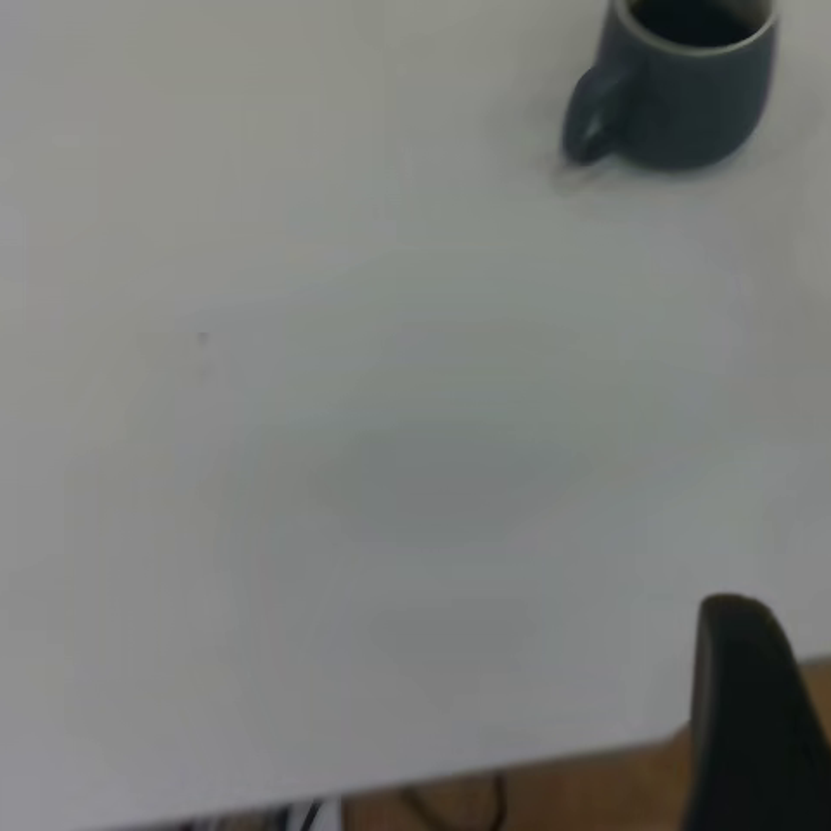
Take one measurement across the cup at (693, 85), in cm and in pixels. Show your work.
True size ≈ 9.8 cm
Endpoints: (577, 85), (769, 85)
Size in pixels = 769 − 577 = 192 px
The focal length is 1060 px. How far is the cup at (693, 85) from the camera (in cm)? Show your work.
Depth = focal length × true size ÷ size in pixels = 1060 × 9.8 ÷ 192 = 54.1 cm
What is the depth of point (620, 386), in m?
0.52
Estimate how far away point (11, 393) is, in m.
0.51
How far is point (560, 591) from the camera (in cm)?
47.9
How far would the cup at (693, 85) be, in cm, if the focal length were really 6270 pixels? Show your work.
Depth = focal length × true size ÷ size in pixels = 6270 × 9.8 ÷ 192 = 320.0 cm
